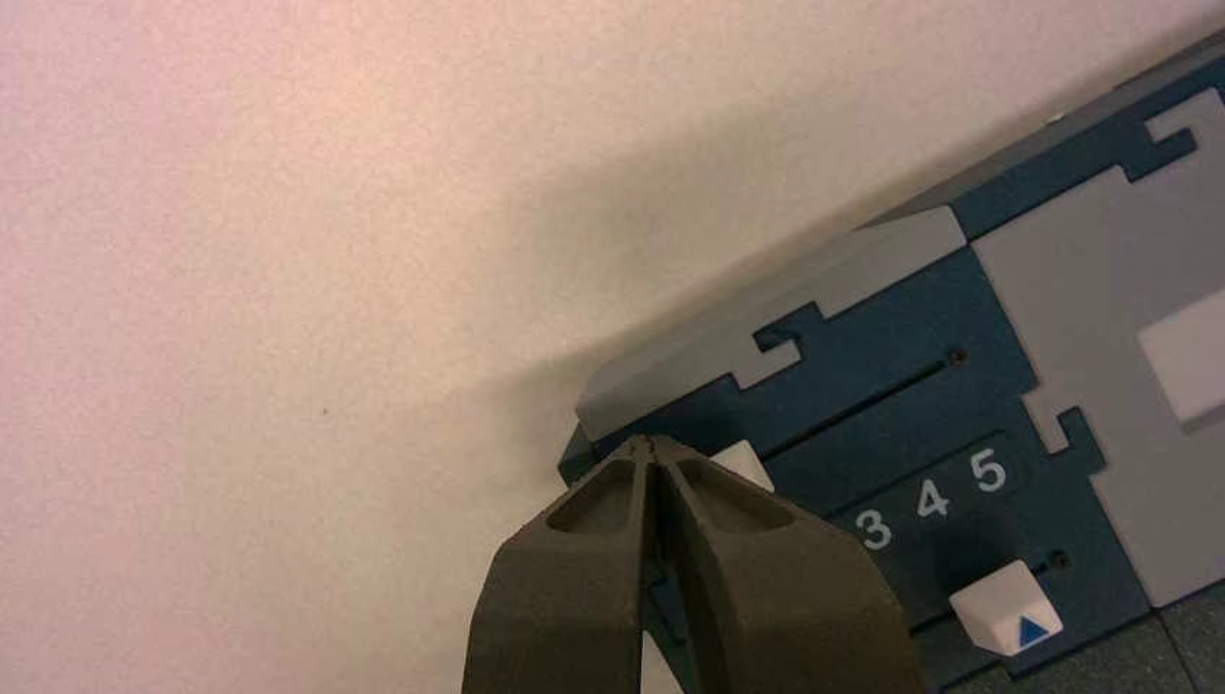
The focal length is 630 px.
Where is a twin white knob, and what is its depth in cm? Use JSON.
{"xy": [1007, 615], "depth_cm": 13.5}
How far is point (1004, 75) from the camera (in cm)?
22.0
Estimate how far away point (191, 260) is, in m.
0.238
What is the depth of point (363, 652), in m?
0.250
